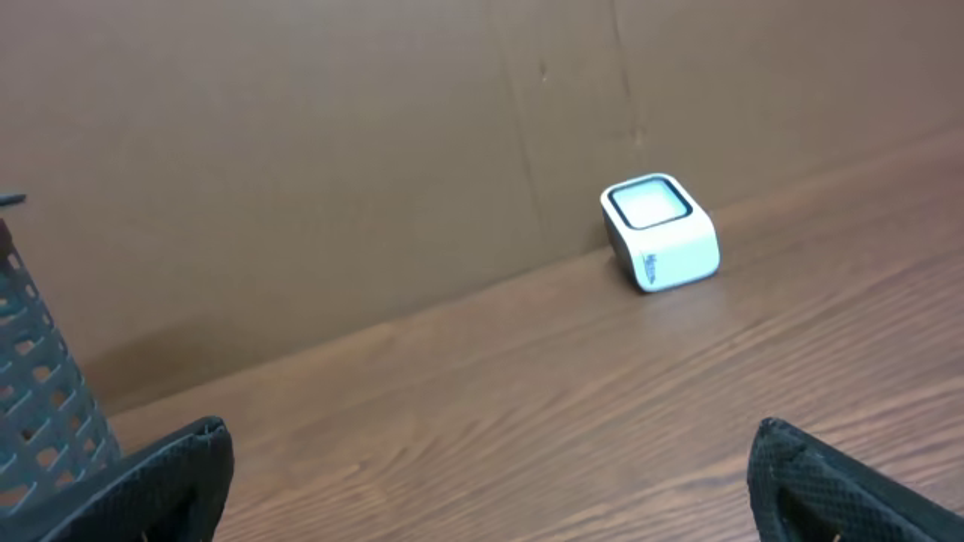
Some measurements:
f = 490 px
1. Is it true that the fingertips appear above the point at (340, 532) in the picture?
Yes.
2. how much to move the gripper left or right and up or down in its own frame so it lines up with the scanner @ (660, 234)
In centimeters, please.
You'd move 18.0 cm to the right and 11.3 cm down.
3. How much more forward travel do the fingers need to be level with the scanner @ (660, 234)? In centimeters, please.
39.6 cm from the fingertips.
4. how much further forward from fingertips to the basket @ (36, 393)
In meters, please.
It's 0.176 m.
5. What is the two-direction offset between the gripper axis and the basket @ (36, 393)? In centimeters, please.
The in-plane displacement from the gripper axis to the basket @ (36, 393) amounts to 29.0 cm to the left and 13.7 cm down.
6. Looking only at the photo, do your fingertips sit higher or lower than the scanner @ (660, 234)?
In the photo, the fingertips appear lower than the scanner @ (660, 234).
